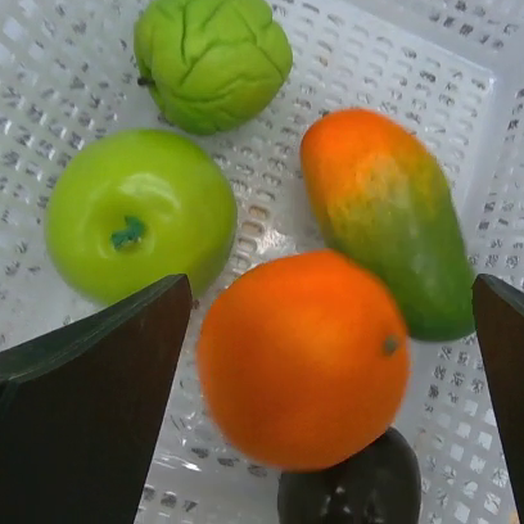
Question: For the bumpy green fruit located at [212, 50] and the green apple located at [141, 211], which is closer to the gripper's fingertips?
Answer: The green apple.

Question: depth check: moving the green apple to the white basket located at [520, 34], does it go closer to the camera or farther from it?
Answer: Farther.

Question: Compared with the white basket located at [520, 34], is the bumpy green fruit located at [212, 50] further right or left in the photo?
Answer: Left.

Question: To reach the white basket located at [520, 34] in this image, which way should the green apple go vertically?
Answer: Up.

